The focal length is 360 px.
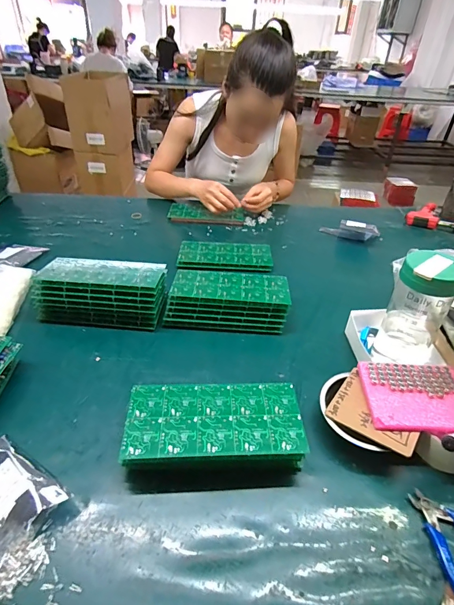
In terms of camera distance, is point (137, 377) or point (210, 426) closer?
point (210, 426)

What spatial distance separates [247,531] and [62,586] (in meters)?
0.20

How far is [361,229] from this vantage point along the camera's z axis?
3.381ft

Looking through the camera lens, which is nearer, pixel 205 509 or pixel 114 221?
pixel 205 509

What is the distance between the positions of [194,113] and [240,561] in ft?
3.68

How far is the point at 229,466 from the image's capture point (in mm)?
470

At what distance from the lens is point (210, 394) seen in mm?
494

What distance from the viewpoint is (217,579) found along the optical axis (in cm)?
36.8

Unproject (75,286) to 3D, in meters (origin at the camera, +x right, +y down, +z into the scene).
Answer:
(-0.281, -0.029, 0.659)

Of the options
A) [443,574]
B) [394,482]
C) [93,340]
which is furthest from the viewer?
[93,340]

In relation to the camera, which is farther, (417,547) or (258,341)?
(258,341)

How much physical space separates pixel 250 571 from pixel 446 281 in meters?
0.43

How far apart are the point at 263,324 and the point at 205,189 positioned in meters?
0.54

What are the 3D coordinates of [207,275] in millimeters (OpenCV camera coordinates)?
(-41, -57, 736)

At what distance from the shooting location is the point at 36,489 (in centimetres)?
40.0

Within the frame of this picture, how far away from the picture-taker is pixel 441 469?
0.47 metres

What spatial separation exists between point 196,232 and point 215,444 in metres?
0.73

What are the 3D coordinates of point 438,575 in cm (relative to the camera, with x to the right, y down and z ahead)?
(22.5, 29.1, 37.8)

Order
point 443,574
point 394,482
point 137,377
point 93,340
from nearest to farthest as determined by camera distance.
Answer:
1. point 443,574
2. point 394,482
3. point 137,377
4. point 93,340

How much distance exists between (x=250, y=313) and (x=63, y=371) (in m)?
0.34

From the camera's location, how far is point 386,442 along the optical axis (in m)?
0.45

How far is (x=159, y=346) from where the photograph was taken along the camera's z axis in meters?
0.65

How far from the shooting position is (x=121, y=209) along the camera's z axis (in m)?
1.18
